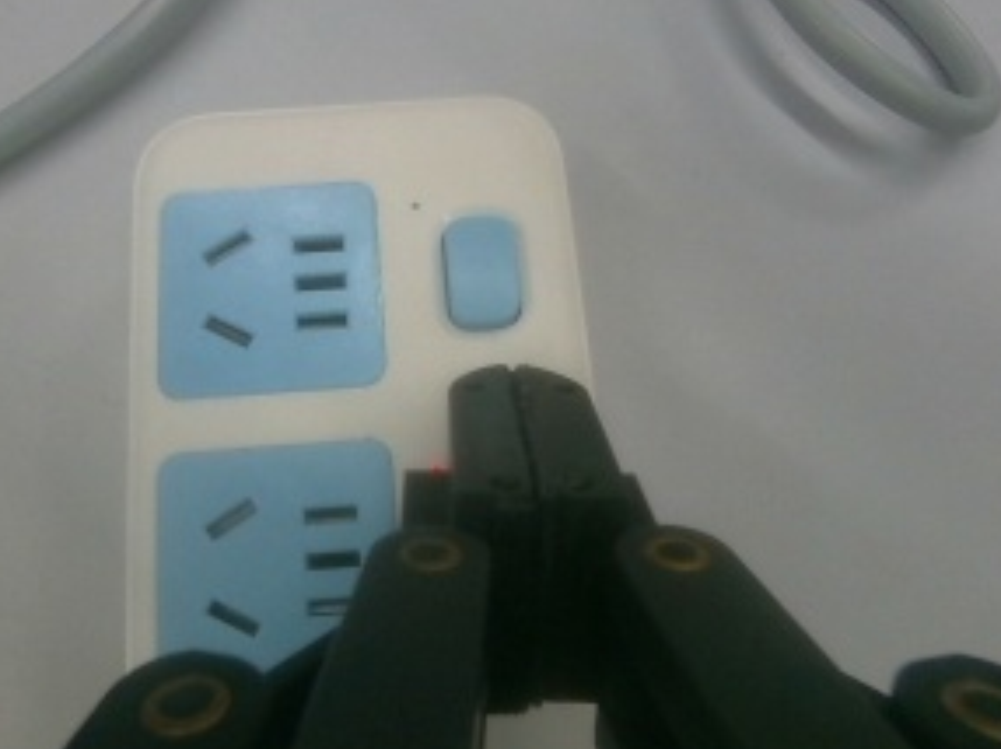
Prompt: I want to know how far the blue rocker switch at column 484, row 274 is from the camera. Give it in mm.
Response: The blue rocker switch at column 484, row 274 lies at roughly 117 mm from the camera.

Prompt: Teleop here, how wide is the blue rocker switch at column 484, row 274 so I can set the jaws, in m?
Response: Width-wise, the blue rocker switch at column 484, row 274 comes in at 0.012 m.

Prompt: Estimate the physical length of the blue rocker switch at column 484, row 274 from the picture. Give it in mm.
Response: The longest measurement of the blue rocker switch at column 484, row 274 is around 19 mm.

